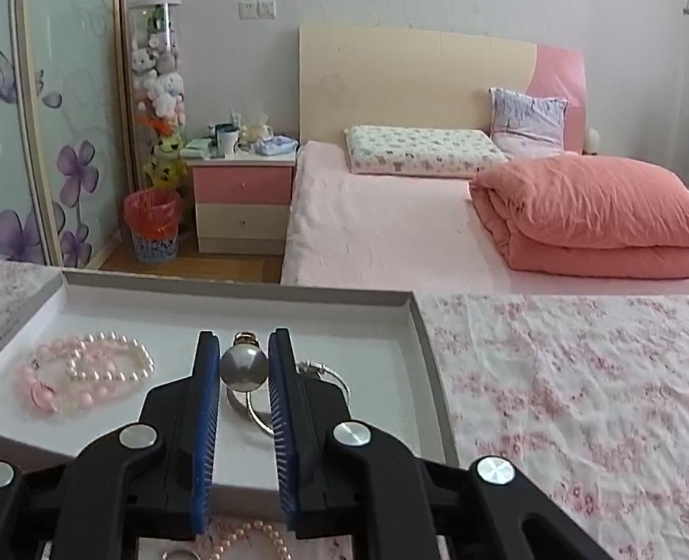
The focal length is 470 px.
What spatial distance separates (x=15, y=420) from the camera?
25.9cm

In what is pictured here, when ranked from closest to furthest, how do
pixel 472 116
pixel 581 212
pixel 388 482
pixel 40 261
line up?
pixel 388 482 → pixel 581 212 → pixel 40 261 → pixel 472 116

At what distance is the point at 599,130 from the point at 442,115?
39.35 inches

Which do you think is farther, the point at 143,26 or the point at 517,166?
the point at 143,26

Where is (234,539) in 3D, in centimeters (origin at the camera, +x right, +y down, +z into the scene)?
(-5.1, 14.2, 22.2)

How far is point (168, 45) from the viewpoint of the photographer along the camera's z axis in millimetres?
1790

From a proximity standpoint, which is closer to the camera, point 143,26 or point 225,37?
point 143,26

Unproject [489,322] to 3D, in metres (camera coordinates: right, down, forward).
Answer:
(0.139, 0.042, 0.429)

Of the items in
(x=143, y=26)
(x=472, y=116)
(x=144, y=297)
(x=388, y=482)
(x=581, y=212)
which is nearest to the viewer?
(x=388, y=482)

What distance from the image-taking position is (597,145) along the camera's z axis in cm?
217.6

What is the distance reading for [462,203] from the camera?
1589mm

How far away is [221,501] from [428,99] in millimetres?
2153

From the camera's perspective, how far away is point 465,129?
7.084 ft

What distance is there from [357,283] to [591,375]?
76.6cm

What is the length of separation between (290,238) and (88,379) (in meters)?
1.06

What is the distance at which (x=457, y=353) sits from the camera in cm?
38.8

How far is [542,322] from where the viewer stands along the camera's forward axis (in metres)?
0.43

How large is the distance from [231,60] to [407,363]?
208.4 centimetres

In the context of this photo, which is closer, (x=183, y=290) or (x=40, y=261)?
(x=183, y=290)

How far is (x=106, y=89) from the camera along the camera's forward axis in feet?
6.00

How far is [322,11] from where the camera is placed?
1.95m

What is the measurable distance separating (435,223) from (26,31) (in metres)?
1.49

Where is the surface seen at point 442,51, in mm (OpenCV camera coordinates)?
(509, -1047, 2005)
